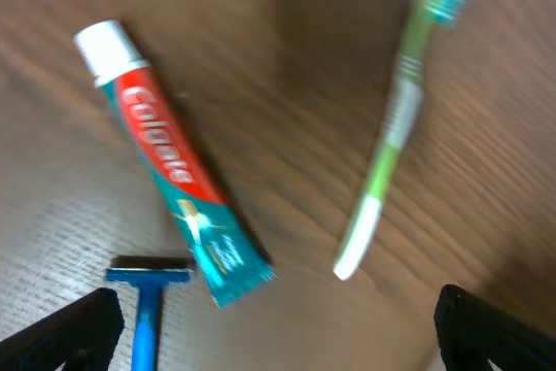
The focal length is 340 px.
| the green toothbrush near (422, 22) side relative to gripper (left/right) | right |
| left or right from the jaws to the red-and-teal Colgate toothpaste tube near (237, 269) | left |
| the red-and-teal Colgate toothpaste tube near (237, 269) ahead of fingertips along the gripper's pointing direction (centimeters) | 6.8 |
| fingertip plane to the green toothbrush near (422, 22) (centimeters) | 14.8 |
